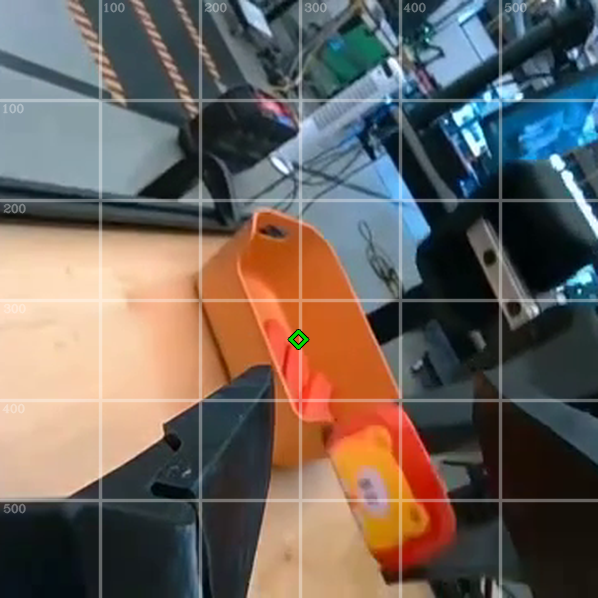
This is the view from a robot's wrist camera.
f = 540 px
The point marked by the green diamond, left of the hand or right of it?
left
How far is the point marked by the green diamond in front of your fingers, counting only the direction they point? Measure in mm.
386
